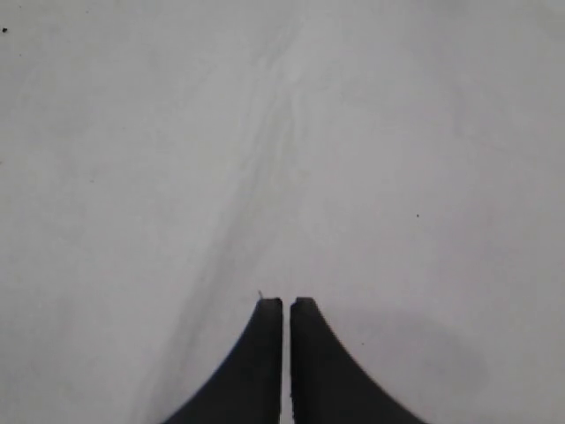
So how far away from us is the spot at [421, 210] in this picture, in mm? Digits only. 249
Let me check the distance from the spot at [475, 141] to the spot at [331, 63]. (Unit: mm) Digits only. 112
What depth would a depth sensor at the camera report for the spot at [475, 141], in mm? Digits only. 292
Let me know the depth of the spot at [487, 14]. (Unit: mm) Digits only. 388
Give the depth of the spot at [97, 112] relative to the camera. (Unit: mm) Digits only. 232
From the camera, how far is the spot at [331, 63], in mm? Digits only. 298
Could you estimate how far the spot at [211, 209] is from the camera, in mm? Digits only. 214
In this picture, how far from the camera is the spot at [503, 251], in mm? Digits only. 246
